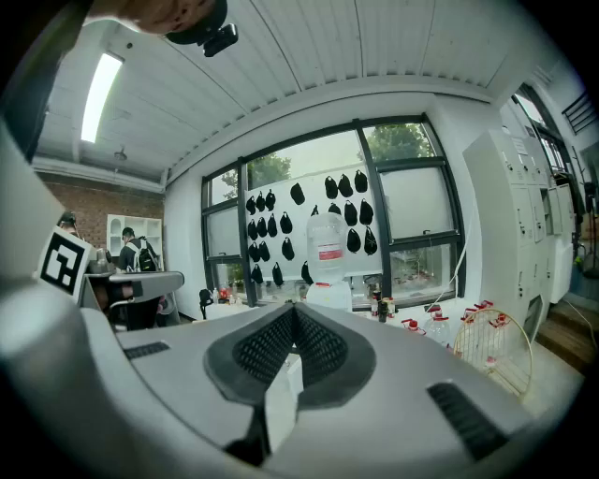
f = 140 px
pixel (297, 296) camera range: 1.7 meters.
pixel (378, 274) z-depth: 1.4 meters.
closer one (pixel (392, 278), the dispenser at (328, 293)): The dispenser at (328, 293).
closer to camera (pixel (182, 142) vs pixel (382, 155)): Pixel (382, 155).
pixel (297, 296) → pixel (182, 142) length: 2.8 meters.
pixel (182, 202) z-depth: 2.0 meters.
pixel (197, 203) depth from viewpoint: 2.1 meters.
